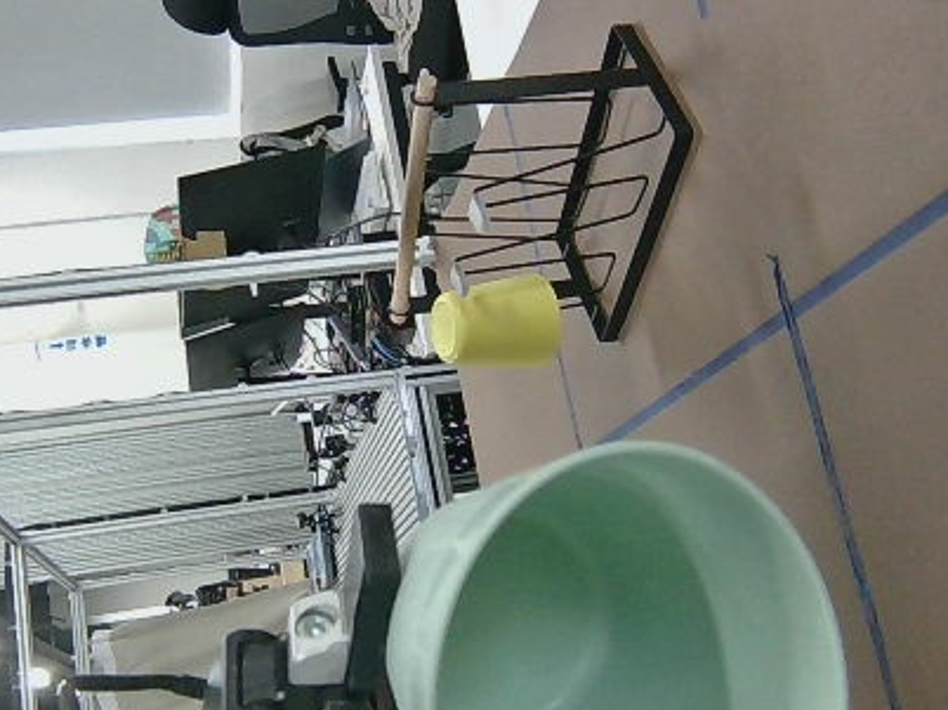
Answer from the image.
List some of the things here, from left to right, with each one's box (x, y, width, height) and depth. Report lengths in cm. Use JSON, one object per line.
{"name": "black metal rack", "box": [427, 24, 269, 318], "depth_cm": 91.7}
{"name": "yellow cup", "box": [432, 274, 129, 92], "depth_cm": 83.3}

